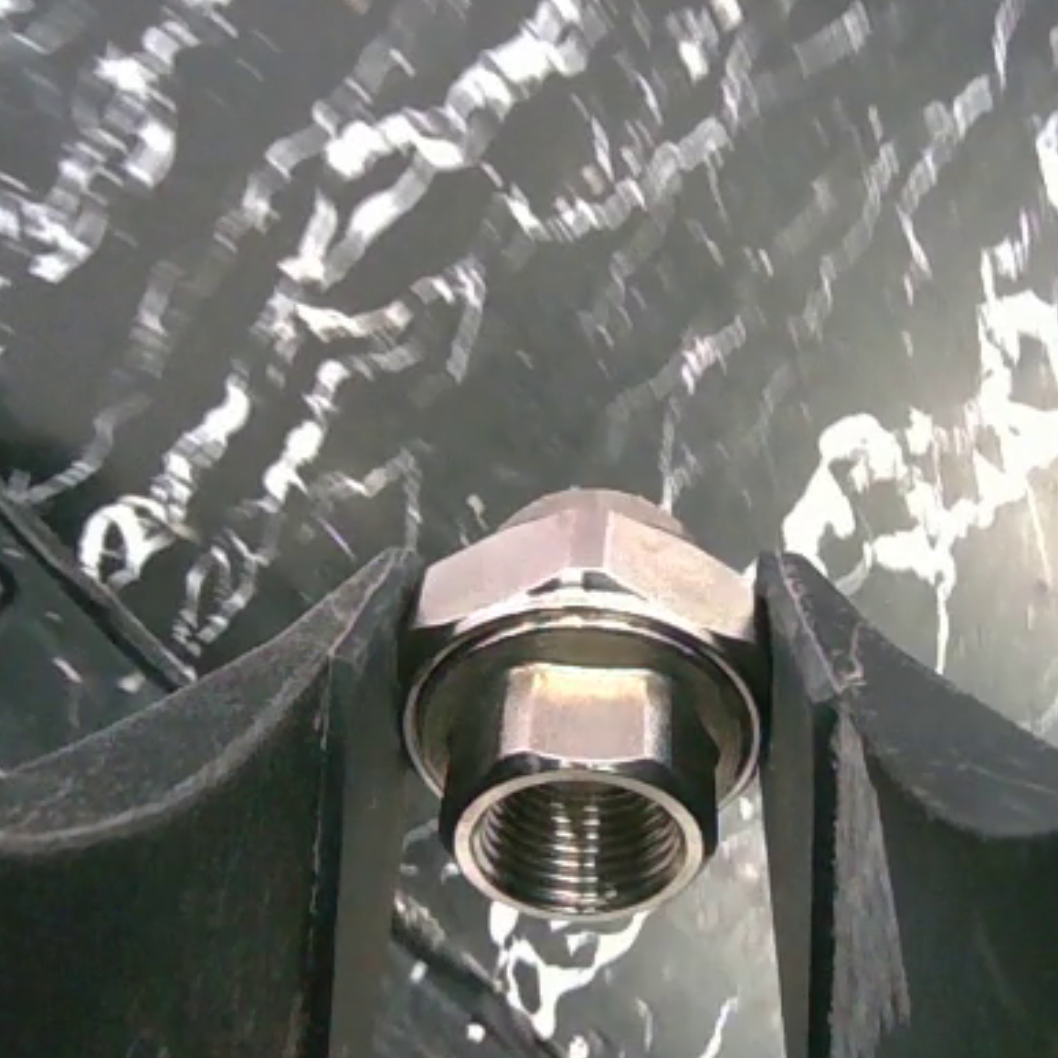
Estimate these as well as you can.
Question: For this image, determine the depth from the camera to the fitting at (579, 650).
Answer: 11.7 cm

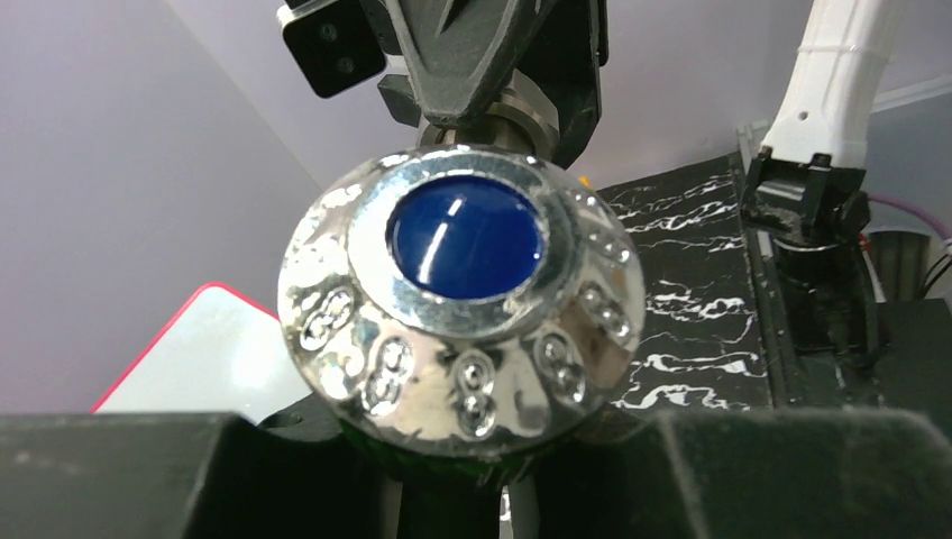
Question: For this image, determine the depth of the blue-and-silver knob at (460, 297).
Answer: 4.1 cm

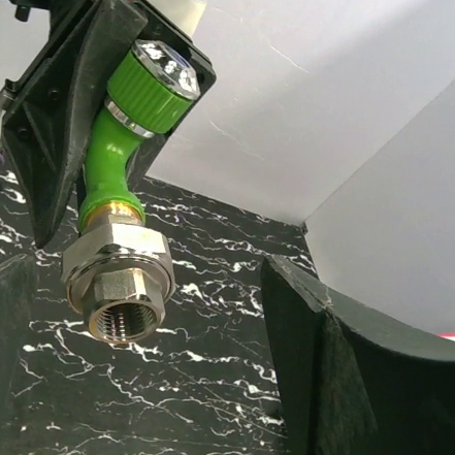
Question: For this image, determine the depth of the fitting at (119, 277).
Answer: 14.7 cm

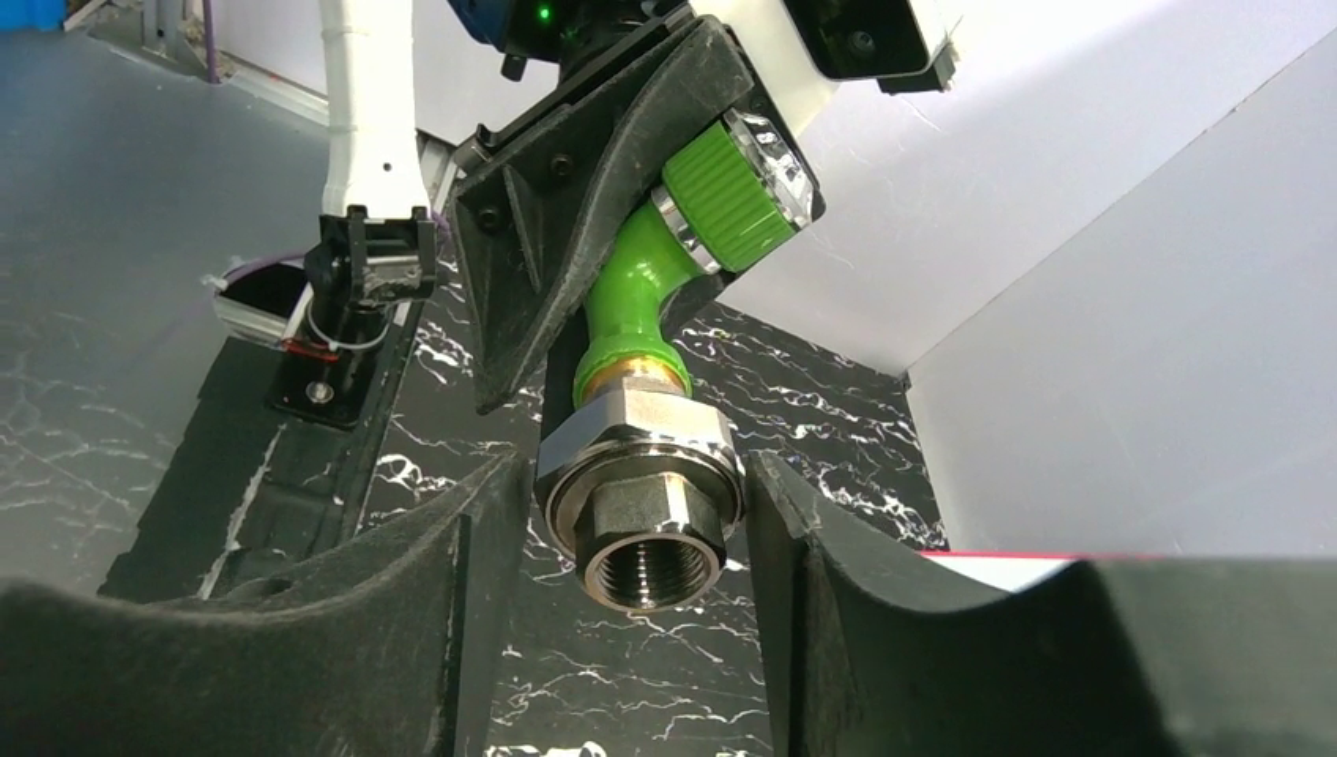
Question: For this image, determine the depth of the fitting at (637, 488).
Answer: 12.0 cm

